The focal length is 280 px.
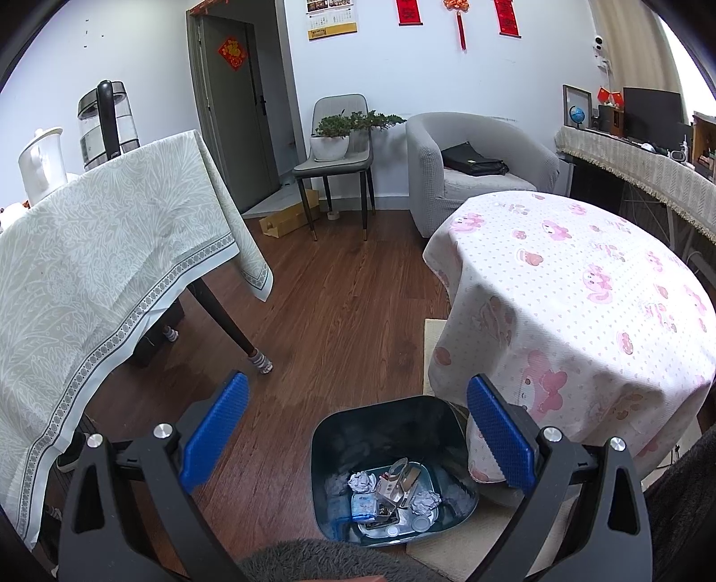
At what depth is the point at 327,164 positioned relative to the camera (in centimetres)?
130.4

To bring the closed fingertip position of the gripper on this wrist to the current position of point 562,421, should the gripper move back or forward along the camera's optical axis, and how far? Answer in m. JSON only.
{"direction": "forward", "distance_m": 0.032}

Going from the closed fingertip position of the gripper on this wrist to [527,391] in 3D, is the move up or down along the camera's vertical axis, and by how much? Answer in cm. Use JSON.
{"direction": "down", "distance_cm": 4.5}

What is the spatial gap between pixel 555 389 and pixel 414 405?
0.271 m

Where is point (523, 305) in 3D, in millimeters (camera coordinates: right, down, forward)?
(144, 8, 205)

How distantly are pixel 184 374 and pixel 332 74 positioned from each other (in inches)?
71.34

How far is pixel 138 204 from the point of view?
1.062 feet

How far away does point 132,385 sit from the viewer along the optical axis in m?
0.802

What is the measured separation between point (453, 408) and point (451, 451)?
13.4 centimetres

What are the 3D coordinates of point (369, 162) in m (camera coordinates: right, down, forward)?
(0.071, -0.687, 1.294)

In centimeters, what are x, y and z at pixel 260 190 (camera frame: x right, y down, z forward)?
(-94.7, -104.7, 248.3)

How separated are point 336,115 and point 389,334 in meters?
1.195

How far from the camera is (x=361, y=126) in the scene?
130.4 cm

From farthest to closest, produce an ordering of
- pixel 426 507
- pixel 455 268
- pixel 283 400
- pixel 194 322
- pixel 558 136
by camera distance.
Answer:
pixel 558 136
pixel 194 322
pixel 283 400
pixel 426 507
pixel 455 268

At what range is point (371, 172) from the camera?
5.527 feet

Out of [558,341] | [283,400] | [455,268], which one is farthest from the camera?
[283,400]

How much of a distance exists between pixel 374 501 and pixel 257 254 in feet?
2.003

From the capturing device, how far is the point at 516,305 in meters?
0.207

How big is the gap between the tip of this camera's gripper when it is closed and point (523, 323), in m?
0.153

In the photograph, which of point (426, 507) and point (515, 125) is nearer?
point (426, 507)

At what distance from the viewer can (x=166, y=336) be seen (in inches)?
39.06

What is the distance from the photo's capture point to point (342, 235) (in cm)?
155.5

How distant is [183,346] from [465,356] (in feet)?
3.535

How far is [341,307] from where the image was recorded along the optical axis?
1050mm

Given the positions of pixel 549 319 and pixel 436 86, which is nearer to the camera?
pixel 549 319

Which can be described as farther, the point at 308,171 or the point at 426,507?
the point at 308,171

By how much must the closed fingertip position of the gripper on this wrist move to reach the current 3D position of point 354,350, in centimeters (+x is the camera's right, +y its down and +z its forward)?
(-0.2, 13.8, 74.2)
